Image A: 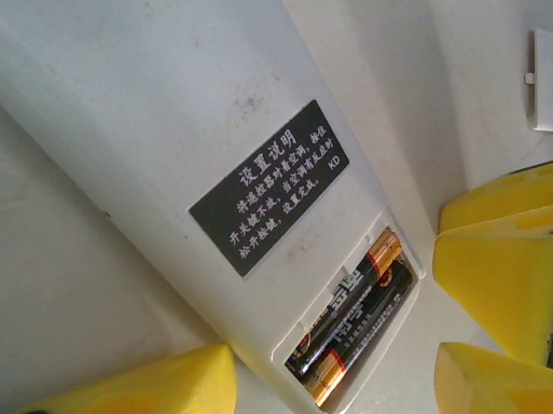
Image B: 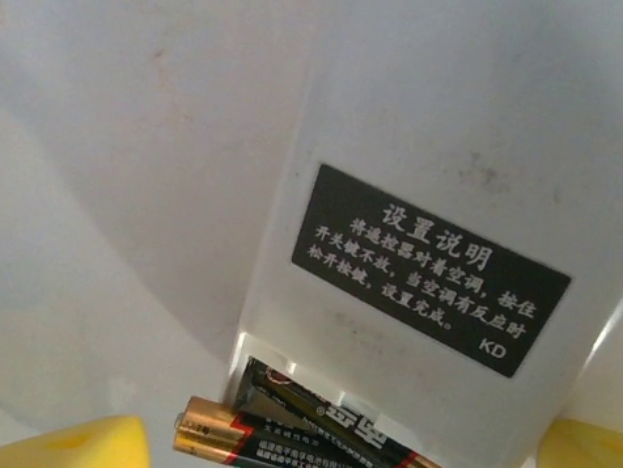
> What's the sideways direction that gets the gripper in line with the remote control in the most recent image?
Right.
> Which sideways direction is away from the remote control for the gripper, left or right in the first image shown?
Right.
